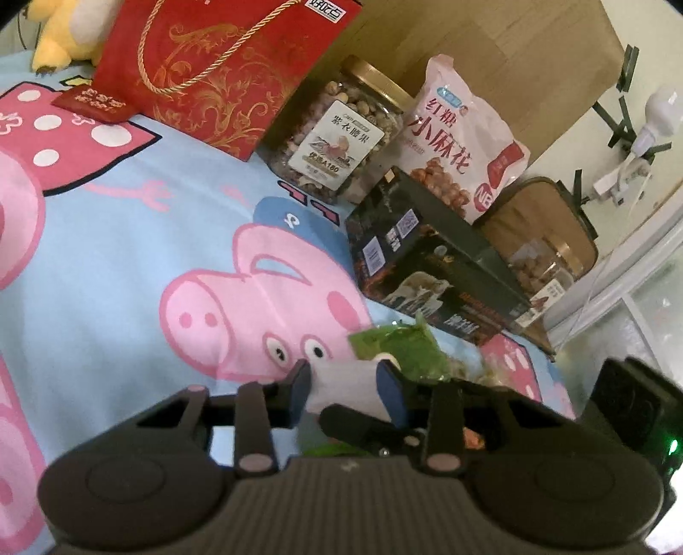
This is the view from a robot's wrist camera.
Taking depth into account, the point at column 592, row 254 and the point at column 455, row 153 are 49 cm apart.
The z-distance from the camera to the point at column 542, row 174 is 46 cm.
Depth-wise, of the point at column 455, row 153 and the point at column 162, row 172, the nearer is the point at column 162, row 172.
The distance from the camera to the point at column 417, row 153 comes out to 36 cm.
When the point at column 287, row 143 and the point at column 592, row 254 are compared by distance to the camera, the closer is the point at column 287, row 143.
The range from the camera to the point at column 199, row 527 is 4 cm.
